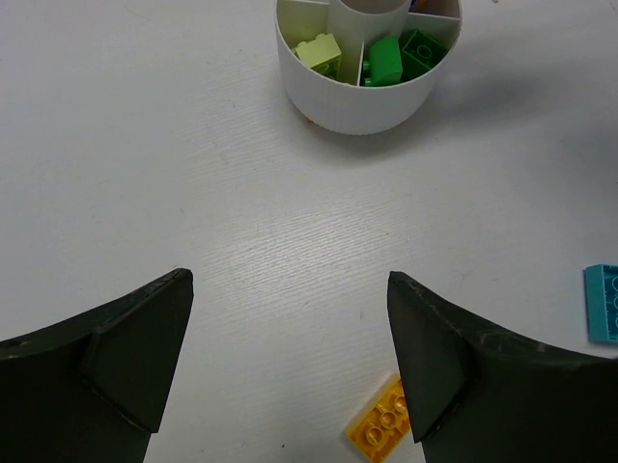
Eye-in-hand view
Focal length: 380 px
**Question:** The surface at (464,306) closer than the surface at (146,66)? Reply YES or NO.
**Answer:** YES

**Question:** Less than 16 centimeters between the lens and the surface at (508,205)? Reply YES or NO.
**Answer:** NO

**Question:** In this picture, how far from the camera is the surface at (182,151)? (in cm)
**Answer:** 37.1 centimeters

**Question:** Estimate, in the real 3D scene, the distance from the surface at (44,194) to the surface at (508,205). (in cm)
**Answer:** 44.2 centimeters

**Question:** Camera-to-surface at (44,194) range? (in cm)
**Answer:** 36.2 centimeters

